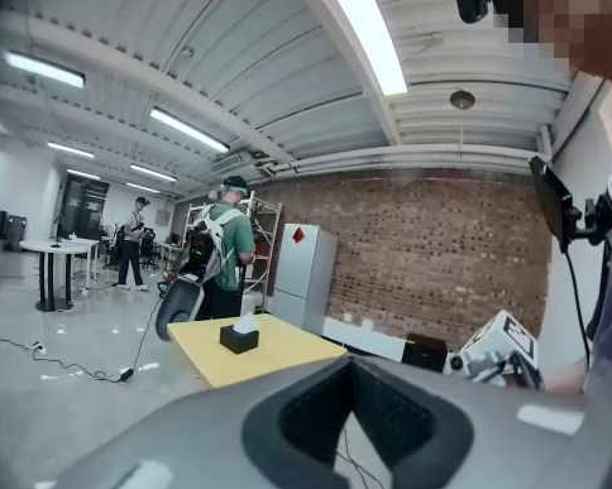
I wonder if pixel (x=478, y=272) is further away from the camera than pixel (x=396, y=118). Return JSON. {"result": false}
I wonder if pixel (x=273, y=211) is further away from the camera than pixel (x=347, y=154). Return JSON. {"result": true}
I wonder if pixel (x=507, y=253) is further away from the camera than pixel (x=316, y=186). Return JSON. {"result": false}
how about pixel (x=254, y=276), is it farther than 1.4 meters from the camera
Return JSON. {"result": true}
